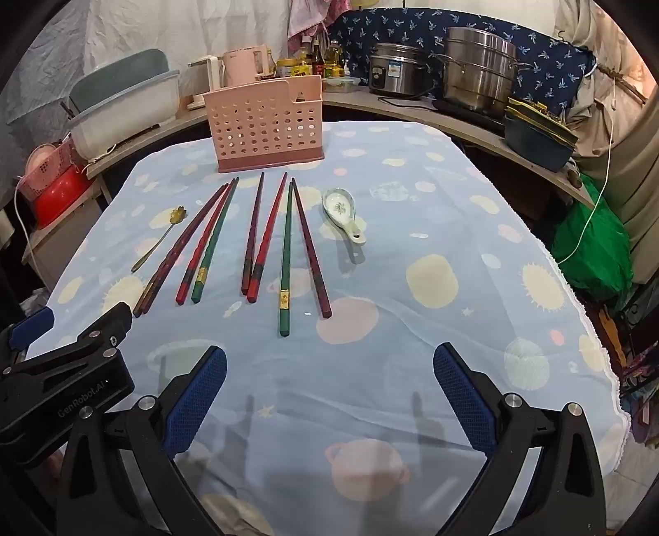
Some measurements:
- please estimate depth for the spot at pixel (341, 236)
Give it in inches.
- 10.3 inches.
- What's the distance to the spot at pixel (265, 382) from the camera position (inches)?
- 6.3 inches.
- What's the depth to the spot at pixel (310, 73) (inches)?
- 36.1 inches.
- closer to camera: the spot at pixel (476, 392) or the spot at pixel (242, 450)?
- The spot at pixel (476, 392).
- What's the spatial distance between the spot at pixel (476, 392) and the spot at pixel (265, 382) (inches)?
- 5.3 inches.
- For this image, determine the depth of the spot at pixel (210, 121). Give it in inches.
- 12.5 inches.
